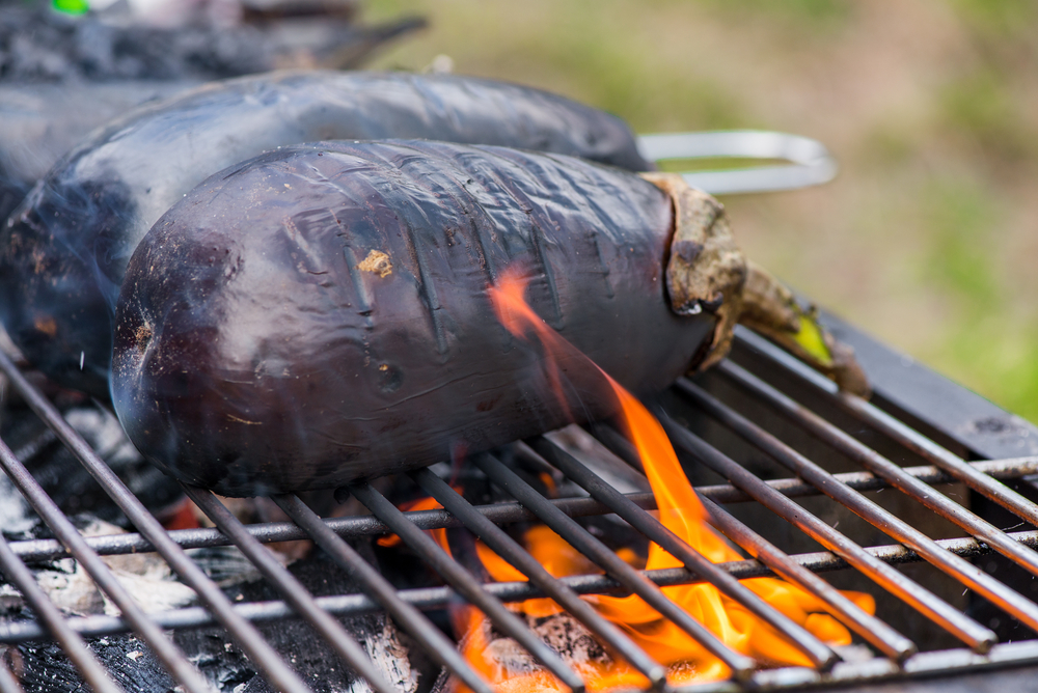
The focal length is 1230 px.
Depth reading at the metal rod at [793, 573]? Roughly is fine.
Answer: 28 cm from the camera.
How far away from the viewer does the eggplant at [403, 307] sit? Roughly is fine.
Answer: I'd estimate 28 cm.
